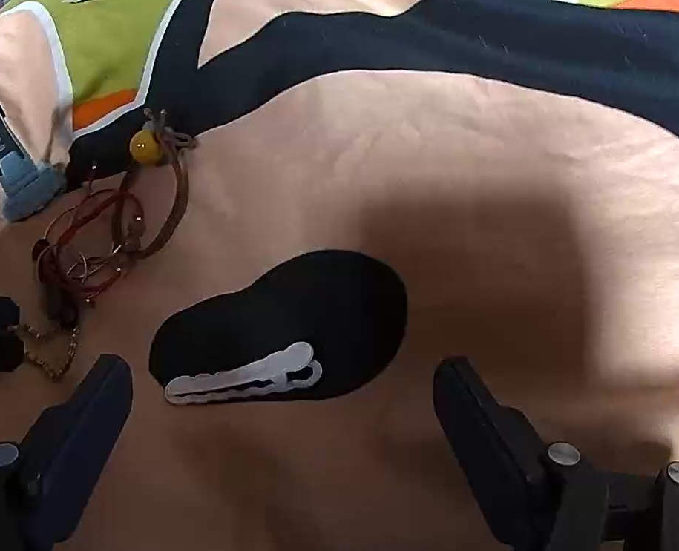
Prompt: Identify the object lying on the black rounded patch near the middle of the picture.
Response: It is a white hair clip.

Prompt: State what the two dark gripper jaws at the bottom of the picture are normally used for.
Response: They are used for grasping and holding objects.

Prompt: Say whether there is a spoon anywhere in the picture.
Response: No, there is no spoon.

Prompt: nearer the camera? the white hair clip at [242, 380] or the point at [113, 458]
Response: point at [113, 458]

